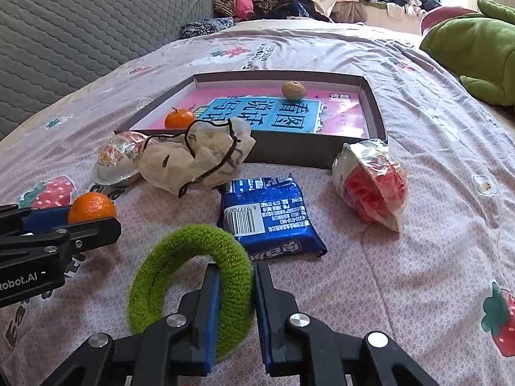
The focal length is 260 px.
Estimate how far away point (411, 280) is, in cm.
12.7
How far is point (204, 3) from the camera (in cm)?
131.7
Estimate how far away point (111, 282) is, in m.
0.160
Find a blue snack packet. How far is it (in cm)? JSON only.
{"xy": [263, 211], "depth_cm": 15.6}
